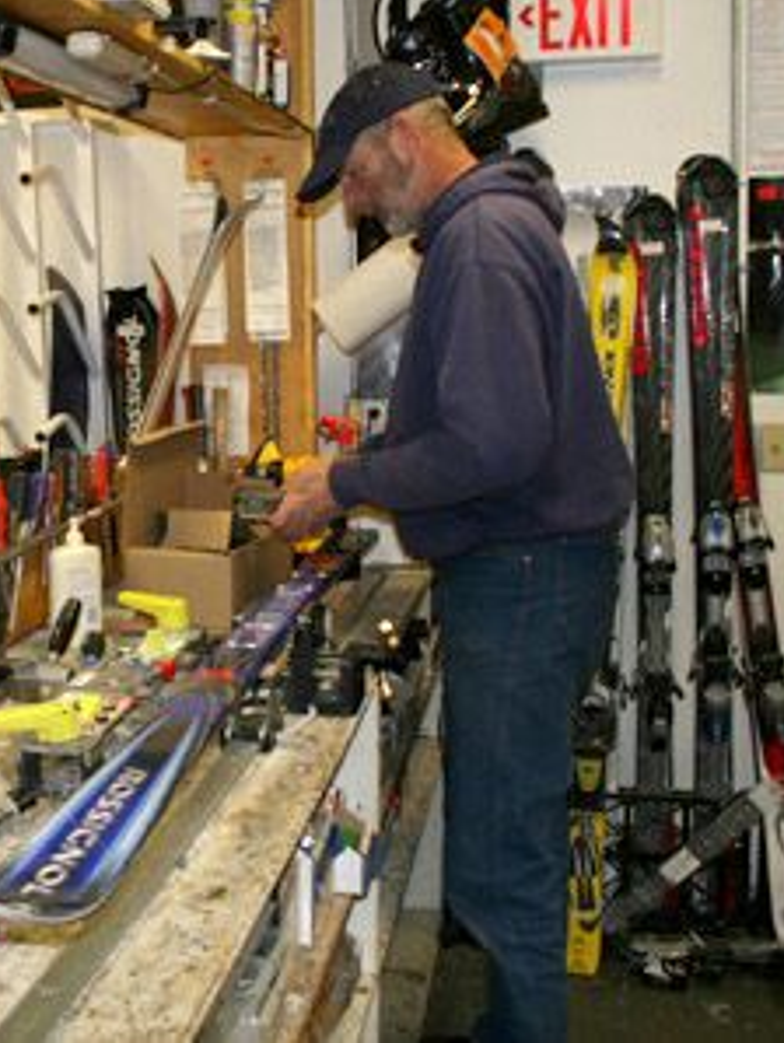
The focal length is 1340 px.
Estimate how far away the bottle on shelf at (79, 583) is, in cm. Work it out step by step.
Endpoints: (72, 518), (71, 648)
Physical size ≈ 21.3 cm
Size in pixels = √((72 - 71)² + (648 - 518)²) = 130 px
Distance = focal length × physical size / size in pixels = 1340 × 21.3 / 130 = 219.6 cm
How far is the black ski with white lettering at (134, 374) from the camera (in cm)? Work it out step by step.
Endpoints: (121, 286), (121, 446)
Physical size ≈ 35.6 cm
Size in pixels = 446 - 286 = 160 px
Distance = focal length × physical size / size in pixels = 1340 × 35.6 / 160 = 298.1 cm
